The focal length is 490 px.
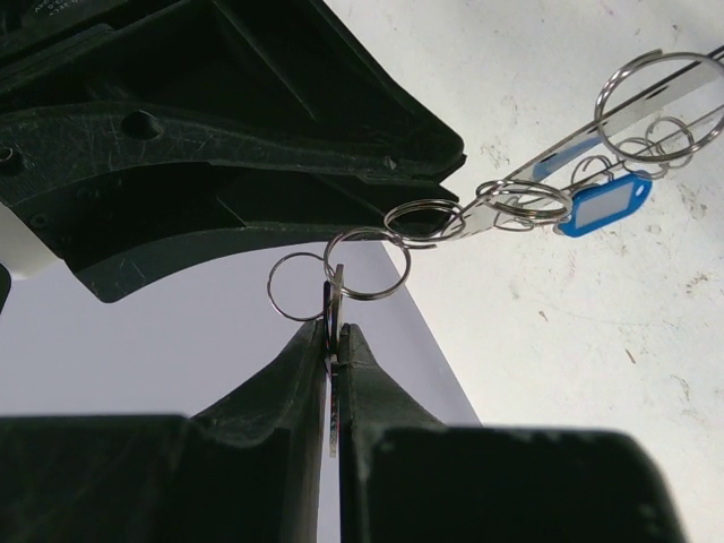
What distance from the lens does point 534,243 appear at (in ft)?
1.383

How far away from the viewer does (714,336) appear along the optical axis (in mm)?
298

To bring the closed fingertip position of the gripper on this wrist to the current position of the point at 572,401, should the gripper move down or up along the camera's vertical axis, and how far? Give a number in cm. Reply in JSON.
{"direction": "down", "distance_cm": 10.4}

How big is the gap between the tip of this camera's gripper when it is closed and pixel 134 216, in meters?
0.074

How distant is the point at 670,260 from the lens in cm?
30.6

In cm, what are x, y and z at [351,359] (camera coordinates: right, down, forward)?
(-0.2, 2.0, 10.9)

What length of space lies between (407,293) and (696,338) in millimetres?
505

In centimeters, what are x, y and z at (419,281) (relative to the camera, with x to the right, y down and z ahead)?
(8.0, 1.4, 69.3)

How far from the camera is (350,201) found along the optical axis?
0.151 meters

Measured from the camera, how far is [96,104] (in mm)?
115

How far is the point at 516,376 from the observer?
54.4 centimetres

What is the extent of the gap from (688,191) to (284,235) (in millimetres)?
243

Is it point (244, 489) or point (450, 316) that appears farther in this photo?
point (450, 316)

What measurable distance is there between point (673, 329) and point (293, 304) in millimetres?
533

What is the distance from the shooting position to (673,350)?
330 mm

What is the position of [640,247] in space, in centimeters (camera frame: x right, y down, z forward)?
(18.2, -1.6, 32.2)

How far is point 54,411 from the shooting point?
651 millimetres

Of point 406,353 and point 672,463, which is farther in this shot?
point 406,353

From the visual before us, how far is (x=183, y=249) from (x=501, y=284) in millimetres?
393

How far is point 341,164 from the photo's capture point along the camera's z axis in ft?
0.413

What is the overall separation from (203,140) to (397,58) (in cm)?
43.0

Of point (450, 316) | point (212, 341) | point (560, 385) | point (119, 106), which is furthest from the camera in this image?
point (212, 341)

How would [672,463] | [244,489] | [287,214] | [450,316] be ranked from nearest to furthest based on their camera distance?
1. [244,489]
2. [287,214]
3. [672,463]
4. [450,316]

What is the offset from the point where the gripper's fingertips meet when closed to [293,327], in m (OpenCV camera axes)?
(-0.096, 0.066, 0.593)

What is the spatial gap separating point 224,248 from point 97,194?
1.63 inches

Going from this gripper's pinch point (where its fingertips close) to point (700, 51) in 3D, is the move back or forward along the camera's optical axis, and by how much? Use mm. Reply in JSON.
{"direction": "forward", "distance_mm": 93}

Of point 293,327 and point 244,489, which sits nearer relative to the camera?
point 244,489
